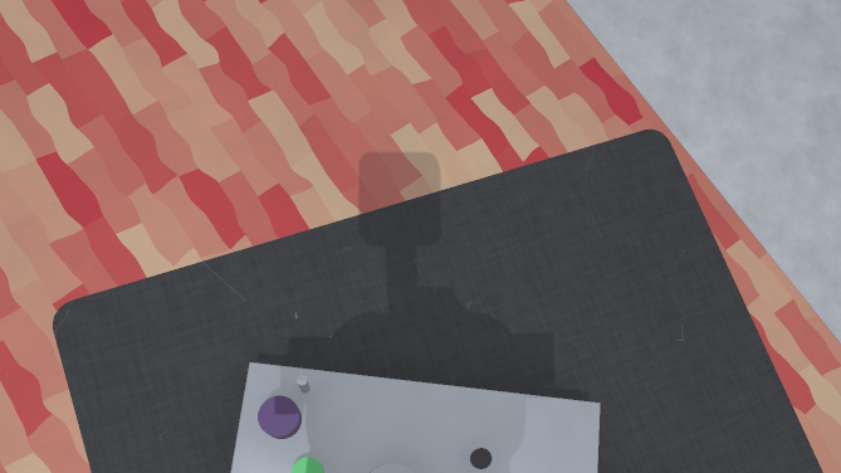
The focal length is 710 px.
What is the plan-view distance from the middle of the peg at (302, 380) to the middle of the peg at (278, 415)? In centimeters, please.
2
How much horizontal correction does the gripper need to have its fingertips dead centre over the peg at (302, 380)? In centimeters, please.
8
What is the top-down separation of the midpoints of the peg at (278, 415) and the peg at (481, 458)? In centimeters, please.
12
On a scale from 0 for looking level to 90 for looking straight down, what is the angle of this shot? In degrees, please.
70
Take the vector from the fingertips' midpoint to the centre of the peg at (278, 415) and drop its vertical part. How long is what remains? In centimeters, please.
7
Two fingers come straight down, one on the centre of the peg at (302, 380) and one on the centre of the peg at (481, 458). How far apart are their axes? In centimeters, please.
11
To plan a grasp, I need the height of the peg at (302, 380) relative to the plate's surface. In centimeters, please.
3
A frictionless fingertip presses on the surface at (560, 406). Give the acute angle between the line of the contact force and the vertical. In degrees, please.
0
